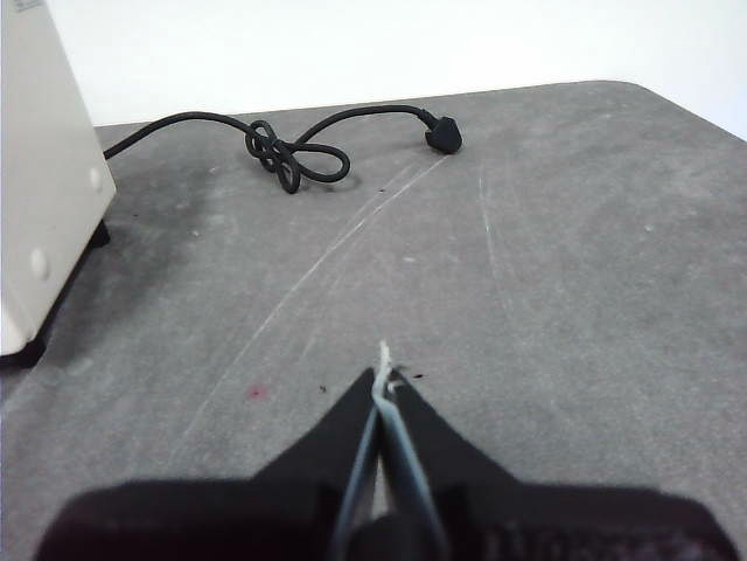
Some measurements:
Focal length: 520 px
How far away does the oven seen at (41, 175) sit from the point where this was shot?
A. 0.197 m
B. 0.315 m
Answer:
B.
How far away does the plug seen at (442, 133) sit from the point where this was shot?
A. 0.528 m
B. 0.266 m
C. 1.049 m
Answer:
A.
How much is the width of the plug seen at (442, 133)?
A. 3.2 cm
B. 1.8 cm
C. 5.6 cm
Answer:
A.
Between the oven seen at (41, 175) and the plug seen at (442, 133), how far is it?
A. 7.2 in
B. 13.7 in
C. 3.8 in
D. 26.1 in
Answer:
B.
